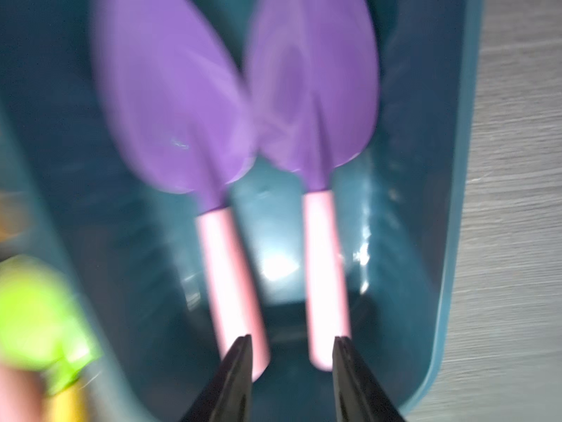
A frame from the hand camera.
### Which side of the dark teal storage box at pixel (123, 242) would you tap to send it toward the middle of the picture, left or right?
Left.

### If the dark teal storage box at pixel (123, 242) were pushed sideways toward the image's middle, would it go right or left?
Right.

